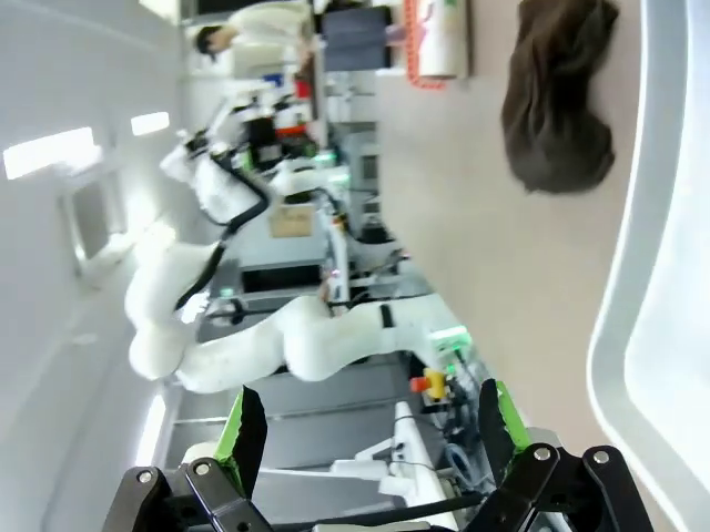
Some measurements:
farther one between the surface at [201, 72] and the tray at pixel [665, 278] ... The surface at [201, 72]
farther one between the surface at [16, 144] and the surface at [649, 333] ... The surface at [16, 144]
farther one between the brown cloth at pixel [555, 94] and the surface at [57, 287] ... The surface at [57, 287]
